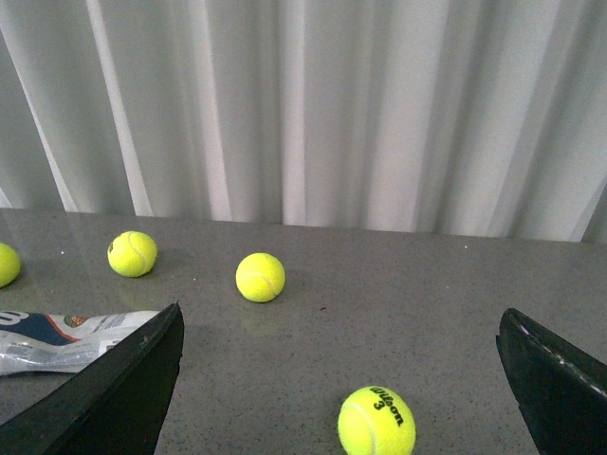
Tell me by how much pixel <50, 230> is farther from the camera than pixel <361, 369>. Reply in plain English.
About 9.9 inches further away.
how far away is pixel <357, 282> from the camera in this shot
Reply in plain English.
It's about 22.7 inches away.
Compared with pixel <71, 230>, is pixel <559, 55> closer to the camera? Write 1 for yes and 0 for no.
1
